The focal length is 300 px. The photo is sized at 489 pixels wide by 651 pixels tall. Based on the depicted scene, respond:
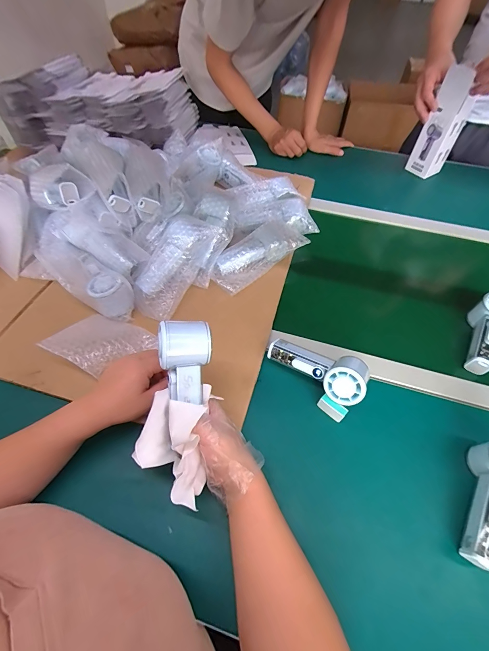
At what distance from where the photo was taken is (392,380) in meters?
0.477

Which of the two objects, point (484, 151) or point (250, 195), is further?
point (484, 151)

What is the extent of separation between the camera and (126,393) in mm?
385

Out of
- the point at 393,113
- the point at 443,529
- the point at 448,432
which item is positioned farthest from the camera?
the point at 393,113

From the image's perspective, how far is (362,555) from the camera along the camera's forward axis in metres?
0.365

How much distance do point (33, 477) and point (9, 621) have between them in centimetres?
19.4

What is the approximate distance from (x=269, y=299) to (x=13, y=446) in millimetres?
432

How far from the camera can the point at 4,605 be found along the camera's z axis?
203 mm

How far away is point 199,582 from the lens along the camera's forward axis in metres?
0.342

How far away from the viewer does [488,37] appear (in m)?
0.796

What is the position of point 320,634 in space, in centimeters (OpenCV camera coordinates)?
(6.9, 28.2, 27.2)

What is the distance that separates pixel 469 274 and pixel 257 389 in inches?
46.46

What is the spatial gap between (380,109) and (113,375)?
1950mm

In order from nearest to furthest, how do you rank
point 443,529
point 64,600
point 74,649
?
point 74,649 → point 64,600 → point 443,529

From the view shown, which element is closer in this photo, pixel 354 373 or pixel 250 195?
pixel 354 373

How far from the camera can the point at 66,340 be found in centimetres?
44.8

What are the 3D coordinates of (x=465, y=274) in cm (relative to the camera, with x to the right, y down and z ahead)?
(89.1, -20.7, 119.8)

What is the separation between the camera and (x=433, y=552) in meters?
0.361

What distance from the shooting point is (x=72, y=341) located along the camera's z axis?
44.6 centimetres

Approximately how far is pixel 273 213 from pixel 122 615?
64.4 cm

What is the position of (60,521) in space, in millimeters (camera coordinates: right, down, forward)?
(-175, 186, 282)

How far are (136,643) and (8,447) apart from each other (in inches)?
10.58
